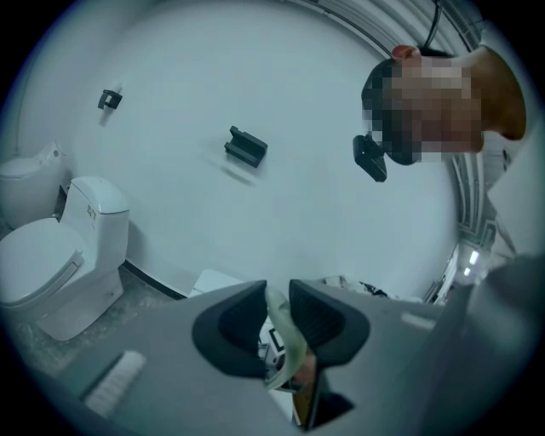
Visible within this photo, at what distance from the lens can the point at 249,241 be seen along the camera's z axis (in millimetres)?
660

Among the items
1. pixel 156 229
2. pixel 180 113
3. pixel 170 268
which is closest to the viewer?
pixel 180 113

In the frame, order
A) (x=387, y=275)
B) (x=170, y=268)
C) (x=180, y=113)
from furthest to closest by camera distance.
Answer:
(x=387, y=275)
(x=170, y=268)
(x=180, y=113)

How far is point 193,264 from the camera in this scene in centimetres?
65.4

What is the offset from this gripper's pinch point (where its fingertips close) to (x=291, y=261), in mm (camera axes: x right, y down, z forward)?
(85, 194, 606)

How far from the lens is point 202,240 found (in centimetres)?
62.9

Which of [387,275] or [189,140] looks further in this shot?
[387,275]

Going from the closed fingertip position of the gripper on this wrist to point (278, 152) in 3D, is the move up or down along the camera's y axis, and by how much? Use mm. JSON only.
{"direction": "up", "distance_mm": 368}

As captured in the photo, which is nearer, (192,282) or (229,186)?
(229,186)

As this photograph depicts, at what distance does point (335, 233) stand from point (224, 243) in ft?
2.045

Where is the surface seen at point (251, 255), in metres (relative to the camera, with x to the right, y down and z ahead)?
(-0.131, 0.201, 0.679)

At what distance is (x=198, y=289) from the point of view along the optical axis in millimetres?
421

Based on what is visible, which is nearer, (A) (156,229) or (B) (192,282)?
(A) (156,229)

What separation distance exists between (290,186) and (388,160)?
2.307ft

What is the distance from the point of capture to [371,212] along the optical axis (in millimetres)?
703

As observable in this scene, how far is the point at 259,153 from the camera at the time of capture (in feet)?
1.798

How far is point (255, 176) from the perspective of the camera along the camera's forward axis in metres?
0.590

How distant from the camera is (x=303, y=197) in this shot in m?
0.637

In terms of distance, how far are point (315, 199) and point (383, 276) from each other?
980mm

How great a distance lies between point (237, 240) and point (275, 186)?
34.3 centimetres

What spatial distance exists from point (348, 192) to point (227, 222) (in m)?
0.674

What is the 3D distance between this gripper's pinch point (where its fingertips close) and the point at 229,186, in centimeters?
56.8

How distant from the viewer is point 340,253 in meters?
0.742

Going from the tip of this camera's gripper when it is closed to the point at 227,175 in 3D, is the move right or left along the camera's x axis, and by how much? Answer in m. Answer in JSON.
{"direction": "left", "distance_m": 0.236}

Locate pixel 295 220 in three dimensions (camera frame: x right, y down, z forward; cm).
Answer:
(10.6, 0.9, 66.1)

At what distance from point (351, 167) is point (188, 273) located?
3.740 ft

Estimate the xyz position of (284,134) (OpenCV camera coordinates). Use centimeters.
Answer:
(4.5, -40.5, 55.5)
